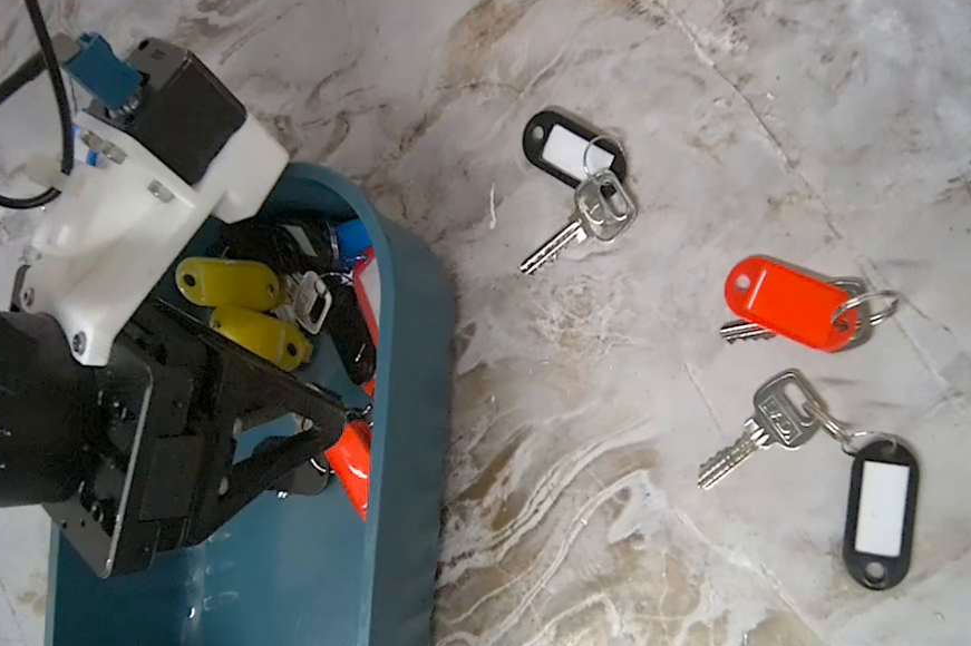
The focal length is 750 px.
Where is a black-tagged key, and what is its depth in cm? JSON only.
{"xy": [883, 461], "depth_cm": 25.9}
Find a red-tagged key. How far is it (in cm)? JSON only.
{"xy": [772, 294], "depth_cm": 27.4}
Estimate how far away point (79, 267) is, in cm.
22.5
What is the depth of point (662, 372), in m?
0.292
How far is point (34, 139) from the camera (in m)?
0.430
